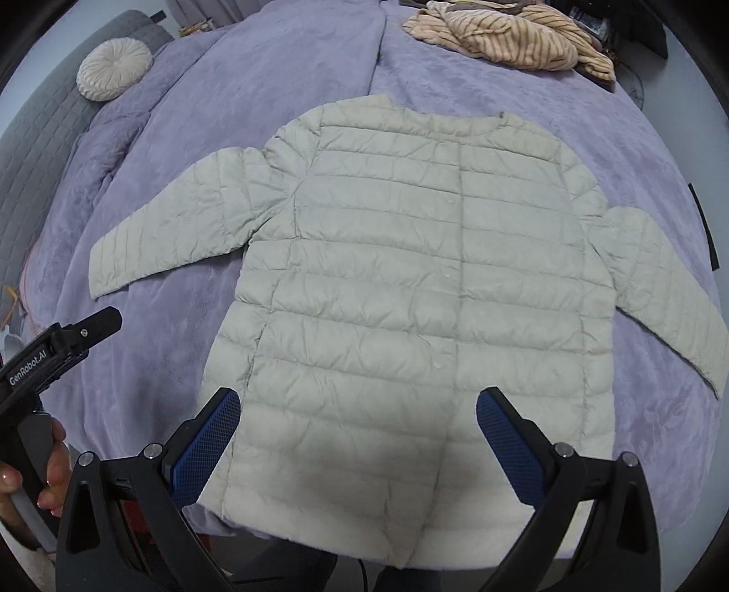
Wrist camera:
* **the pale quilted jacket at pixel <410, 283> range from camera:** 24.7 centimetres.
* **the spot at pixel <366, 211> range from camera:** 27.7 centimetres.
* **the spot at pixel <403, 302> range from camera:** 24.0 centimetres.
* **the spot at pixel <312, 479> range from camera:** 20.4 centimetres.
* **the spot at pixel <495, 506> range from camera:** 17.9 centimetres.
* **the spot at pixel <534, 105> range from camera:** 30.8 centimetres.
